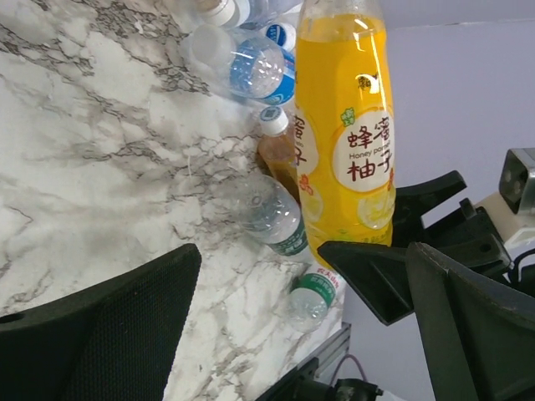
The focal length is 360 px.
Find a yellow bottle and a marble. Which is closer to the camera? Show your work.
Yellow bottle: at (343, 133), depth ≈ 20.5 cm
Marble: at (108, 144), depth ≈ 26.0 cm
Depths: 20.5 < 26.0
Closer: yellow bottle
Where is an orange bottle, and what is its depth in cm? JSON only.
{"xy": [275, 148], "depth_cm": 42.3}
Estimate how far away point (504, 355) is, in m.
0.075
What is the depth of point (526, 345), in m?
0.067
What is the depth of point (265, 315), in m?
0.510
